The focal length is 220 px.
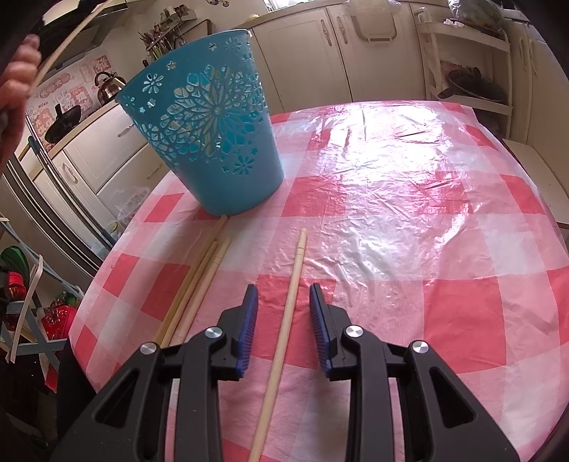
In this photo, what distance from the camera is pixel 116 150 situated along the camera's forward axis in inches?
34.48

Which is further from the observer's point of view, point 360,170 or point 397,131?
point 397,131

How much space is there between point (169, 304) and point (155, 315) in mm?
19

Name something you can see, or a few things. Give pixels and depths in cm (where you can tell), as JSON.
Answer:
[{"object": "table", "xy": [426, 213], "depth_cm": 14.1}, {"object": "blue basket", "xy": [210, 124], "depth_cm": 14.1}, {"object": "held chopstick", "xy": [67, 42]}, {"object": "single chopstick", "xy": [284, 326], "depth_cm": 12.1}]

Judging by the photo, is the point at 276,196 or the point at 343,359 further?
the point at 276,196

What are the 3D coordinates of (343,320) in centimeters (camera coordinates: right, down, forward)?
(2.6, 3.6, 8.8)

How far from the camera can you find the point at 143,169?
107.0cm

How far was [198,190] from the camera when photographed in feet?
0.628

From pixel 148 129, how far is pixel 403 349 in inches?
8.50

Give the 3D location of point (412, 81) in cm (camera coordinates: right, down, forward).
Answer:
(58.2, -71.4, 67.3)

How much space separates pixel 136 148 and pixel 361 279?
1391 millimetres

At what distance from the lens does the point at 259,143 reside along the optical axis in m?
0.177

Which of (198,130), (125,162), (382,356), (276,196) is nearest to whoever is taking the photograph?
(382,356)

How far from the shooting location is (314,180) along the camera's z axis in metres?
0.209

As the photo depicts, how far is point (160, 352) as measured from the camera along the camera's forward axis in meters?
0.063

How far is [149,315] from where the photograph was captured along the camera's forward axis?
16.0 centimetres

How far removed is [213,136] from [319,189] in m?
0.106

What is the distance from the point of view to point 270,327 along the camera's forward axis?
0.415 feet
